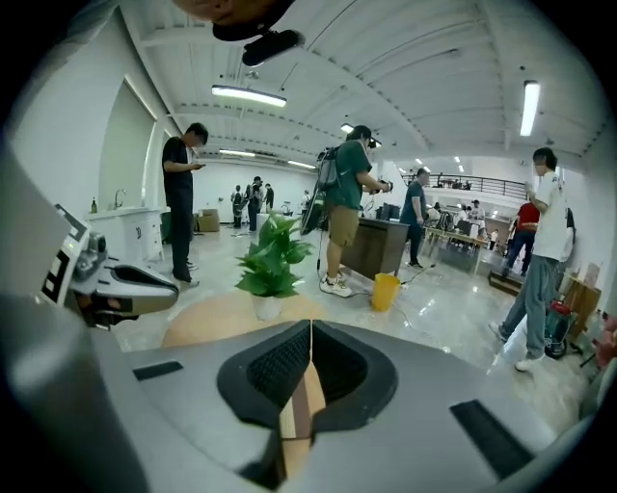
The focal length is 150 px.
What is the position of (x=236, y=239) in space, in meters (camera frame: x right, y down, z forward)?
(-1.798, -0.192, 3.327)

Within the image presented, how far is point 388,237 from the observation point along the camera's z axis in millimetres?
1297

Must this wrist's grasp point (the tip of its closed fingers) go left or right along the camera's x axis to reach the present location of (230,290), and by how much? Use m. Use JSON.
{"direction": "left", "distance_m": 0.786}

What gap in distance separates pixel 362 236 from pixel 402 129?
3027mm

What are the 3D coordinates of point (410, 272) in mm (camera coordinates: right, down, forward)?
(1619, 421, 2079)

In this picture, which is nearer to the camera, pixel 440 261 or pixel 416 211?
pixel 416 211

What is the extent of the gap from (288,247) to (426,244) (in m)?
4.14

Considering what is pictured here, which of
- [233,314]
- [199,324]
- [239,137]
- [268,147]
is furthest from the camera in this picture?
[268,147]

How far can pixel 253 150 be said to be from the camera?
4444 mm

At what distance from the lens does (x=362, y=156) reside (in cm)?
100.9

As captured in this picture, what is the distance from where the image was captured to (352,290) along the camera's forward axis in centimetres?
152.9

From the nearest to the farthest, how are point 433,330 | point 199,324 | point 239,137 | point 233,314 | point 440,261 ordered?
point 199,324, point 233,314, point 433,330, point 440,261, point 239,137

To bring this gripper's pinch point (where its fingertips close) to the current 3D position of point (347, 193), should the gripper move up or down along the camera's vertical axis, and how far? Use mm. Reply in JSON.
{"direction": "up", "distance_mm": 494}

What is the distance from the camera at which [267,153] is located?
4.80m

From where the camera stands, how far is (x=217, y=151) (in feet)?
14.31

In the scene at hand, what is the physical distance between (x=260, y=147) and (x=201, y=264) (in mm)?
4348

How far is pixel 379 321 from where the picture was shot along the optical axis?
41.58 inches

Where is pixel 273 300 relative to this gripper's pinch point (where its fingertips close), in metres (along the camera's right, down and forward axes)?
(-0.098, 0.099, 0.283)

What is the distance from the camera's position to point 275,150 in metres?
4.44

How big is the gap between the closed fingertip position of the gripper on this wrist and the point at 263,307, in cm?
33.5

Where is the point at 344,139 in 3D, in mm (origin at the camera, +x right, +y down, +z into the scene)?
(967, -3061, 3511)

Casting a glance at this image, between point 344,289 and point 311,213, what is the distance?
0.82 meters

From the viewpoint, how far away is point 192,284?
126.8cm

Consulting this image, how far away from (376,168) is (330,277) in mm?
4642

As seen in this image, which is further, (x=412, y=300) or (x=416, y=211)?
(x=416, y=211)

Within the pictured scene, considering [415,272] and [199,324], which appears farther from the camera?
[415,272]

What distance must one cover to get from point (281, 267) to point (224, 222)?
6080mm
